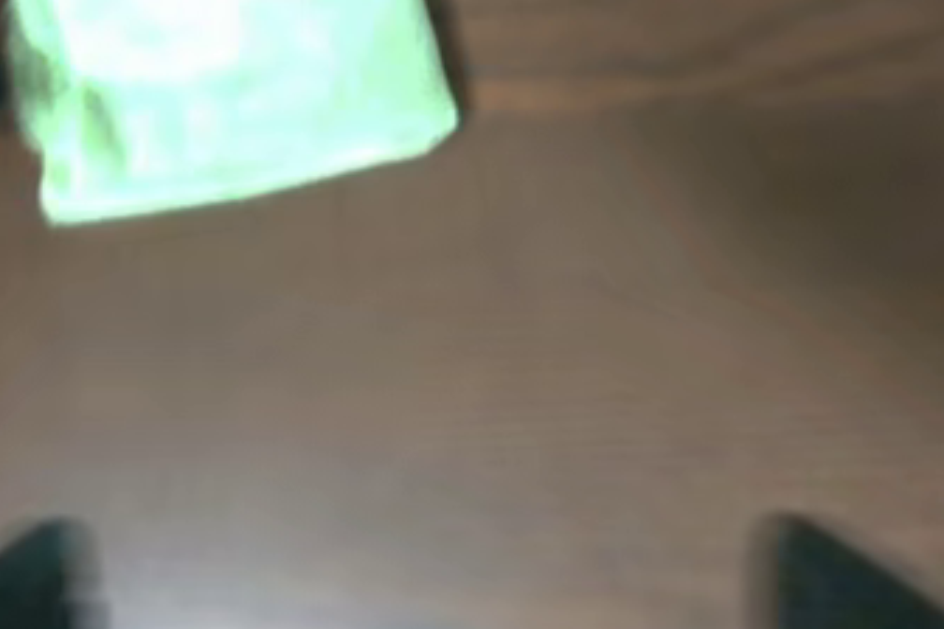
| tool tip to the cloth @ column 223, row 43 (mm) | 254 |
